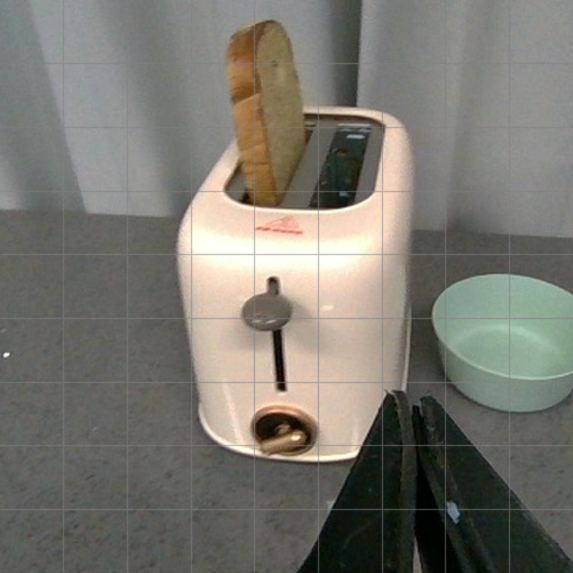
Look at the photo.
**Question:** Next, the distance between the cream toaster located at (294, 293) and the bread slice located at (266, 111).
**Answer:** 0.111m

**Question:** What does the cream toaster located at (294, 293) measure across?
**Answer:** 0.123m

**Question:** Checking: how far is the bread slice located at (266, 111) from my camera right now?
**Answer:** 0.354m

